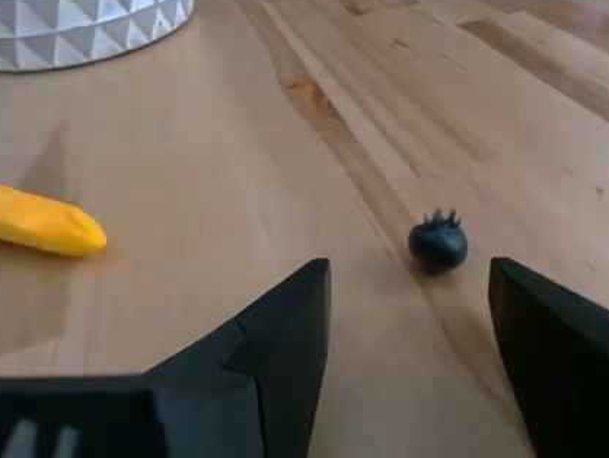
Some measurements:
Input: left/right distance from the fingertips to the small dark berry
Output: right by 0.2 inches
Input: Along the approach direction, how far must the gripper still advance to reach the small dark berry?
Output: 0.3 inches
